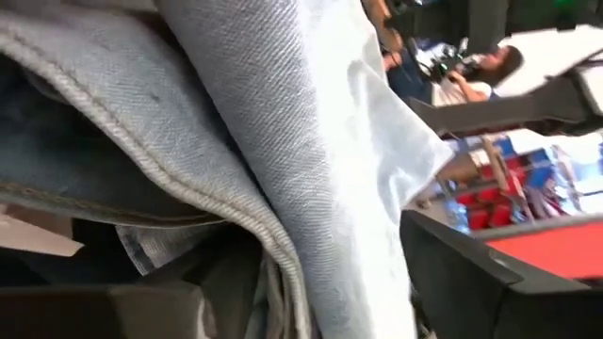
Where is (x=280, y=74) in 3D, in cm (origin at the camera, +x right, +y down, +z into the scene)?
(-0.6, -2.4, 7.4)

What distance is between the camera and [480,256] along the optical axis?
7.0 centimetres

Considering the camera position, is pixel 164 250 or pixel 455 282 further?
pixel 164 250

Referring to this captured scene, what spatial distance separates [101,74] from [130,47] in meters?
0.011

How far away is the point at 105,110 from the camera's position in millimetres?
70

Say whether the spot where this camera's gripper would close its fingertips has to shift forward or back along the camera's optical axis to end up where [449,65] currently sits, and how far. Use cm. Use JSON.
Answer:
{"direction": "forward", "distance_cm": 14.1}

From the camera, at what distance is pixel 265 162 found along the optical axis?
8.4cm

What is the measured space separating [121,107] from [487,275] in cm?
8.9

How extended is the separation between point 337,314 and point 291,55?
3.02 inches

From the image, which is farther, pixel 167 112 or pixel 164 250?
pixel 164 250

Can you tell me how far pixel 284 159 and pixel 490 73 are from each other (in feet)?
0.914

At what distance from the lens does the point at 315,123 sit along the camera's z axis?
3.20 inches

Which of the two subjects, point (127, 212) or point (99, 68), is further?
point (127, 212)

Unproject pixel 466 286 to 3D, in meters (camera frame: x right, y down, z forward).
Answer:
(0.037, 0.026, 0.069)

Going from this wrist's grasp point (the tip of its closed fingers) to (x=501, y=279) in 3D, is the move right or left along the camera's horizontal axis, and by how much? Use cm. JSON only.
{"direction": "right", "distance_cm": 2.9}

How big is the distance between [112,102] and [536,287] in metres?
0.096

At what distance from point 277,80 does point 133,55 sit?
1.44 inches

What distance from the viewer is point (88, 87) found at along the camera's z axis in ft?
0.225

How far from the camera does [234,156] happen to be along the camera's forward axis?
8.5cm

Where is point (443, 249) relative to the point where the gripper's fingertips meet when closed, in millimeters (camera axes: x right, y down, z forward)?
(26, 1, -32)

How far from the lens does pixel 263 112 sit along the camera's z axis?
0.078 metres

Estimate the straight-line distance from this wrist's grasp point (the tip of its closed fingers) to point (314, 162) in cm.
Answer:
3.4

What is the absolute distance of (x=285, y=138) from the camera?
80 millimetres

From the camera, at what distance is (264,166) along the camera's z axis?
84 mm

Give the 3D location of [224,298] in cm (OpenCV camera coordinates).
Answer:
(-1.8, 2.8, 6.8)
